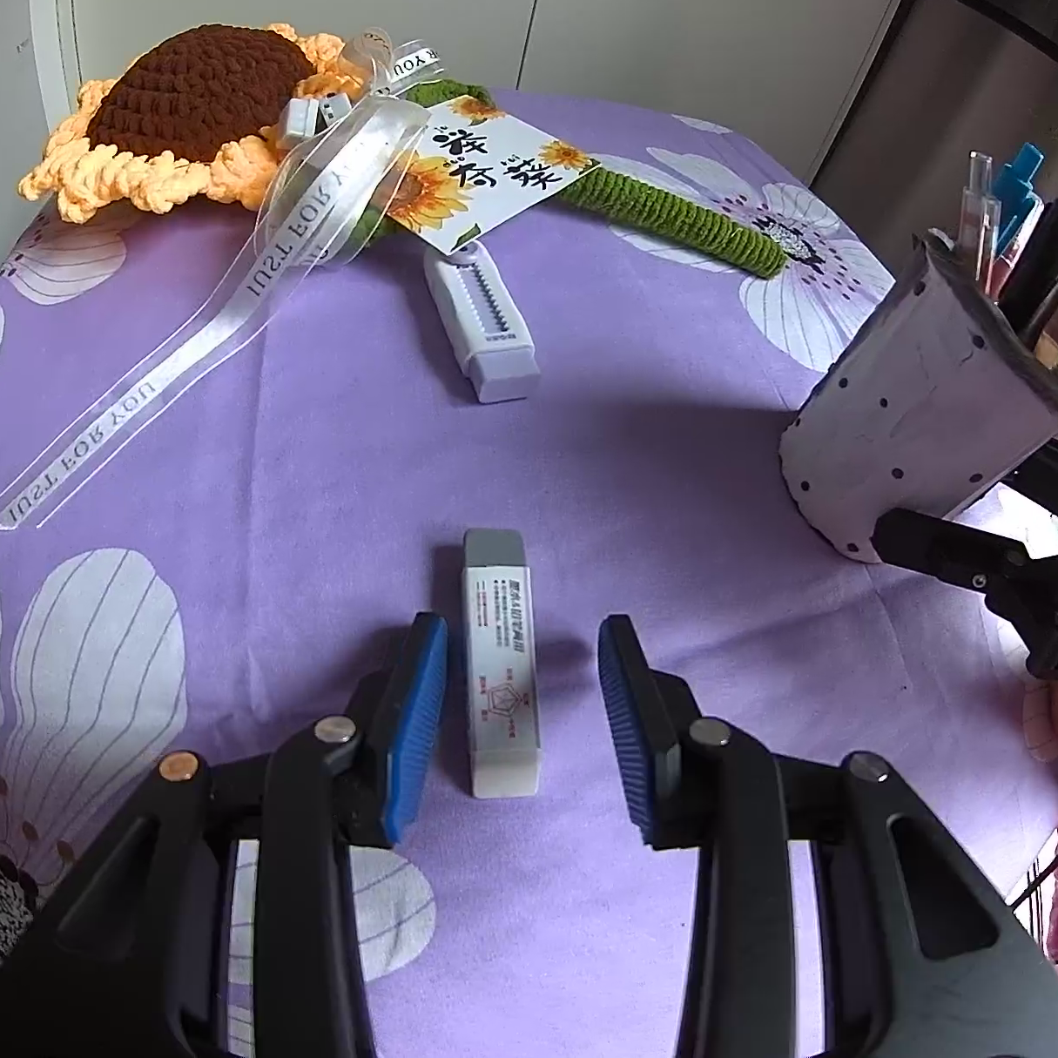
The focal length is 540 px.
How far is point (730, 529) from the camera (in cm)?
16.0
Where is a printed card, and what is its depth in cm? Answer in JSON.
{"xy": [498, 175], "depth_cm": 20.2}
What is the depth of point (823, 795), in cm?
6.7
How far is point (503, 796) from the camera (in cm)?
10.9
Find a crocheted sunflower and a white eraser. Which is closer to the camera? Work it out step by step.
Crocheted sunflower: at (188, 114), depth ≈ 15.8 cm
White eraser: at (500, 667), depth ≈ 11.6 cm
Depths: 11.6 < 15.8
Closer to the camera: white eraser
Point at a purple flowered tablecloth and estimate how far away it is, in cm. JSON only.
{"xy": [285, 467], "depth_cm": 14.2}
